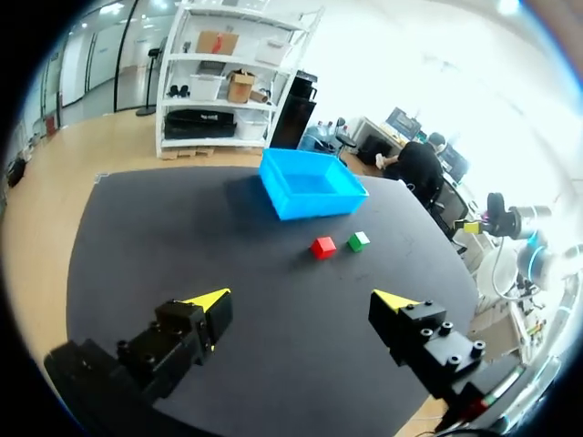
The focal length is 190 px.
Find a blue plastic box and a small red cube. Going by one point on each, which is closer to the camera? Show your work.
Blue plastic box: at (308, 184), depth ≈ 49.8 cm
Small red cube: at (322, 248), depth ≈ 33.6 cm
Depths: 33.6 < 49.8
Closer: small red cube
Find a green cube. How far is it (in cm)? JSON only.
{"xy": [359, 240], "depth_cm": 38.6}
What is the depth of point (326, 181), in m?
0.54
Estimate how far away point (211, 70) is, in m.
1.06
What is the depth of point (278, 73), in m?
1.55
